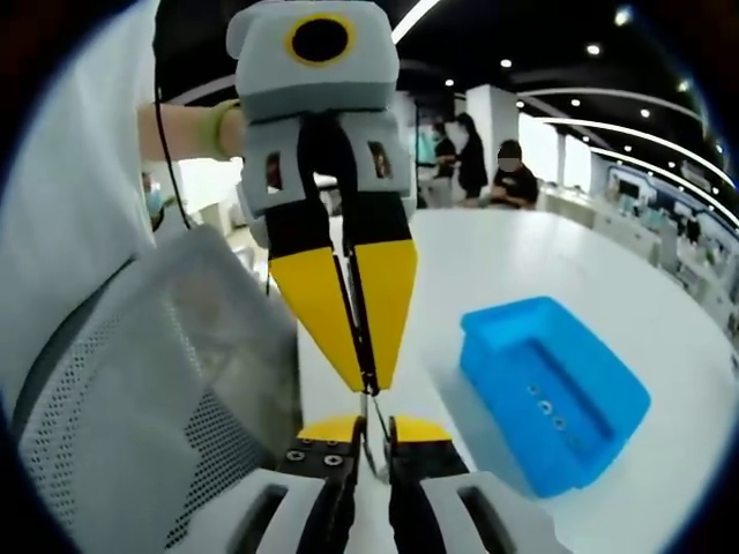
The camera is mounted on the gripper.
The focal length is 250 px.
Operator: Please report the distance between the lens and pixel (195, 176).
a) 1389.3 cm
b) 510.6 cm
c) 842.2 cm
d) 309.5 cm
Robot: d
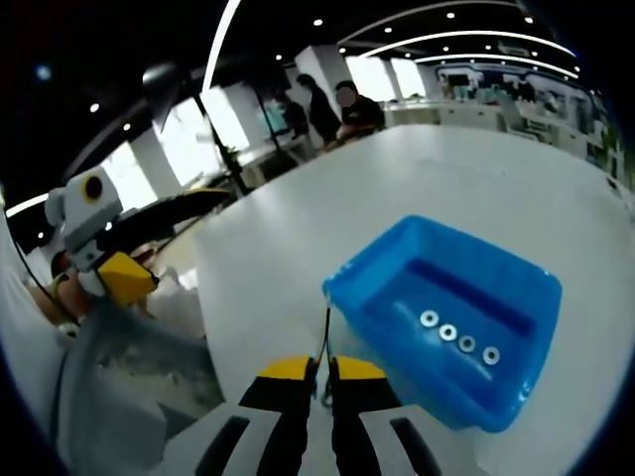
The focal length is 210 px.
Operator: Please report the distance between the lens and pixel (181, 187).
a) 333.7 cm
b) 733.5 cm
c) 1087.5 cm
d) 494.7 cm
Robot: a
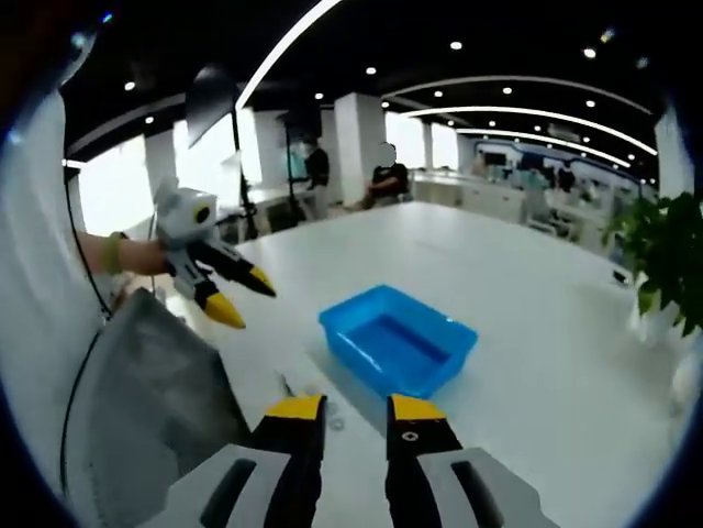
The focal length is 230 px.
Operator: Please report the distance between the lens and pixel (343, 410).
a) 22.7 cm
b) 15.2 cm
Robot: a
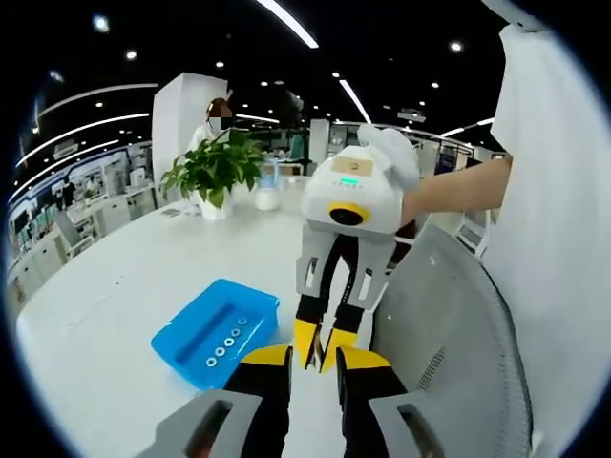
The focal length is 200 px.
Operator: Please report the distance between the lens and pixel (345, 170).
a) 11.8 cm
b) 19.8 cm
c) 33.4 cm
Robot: a
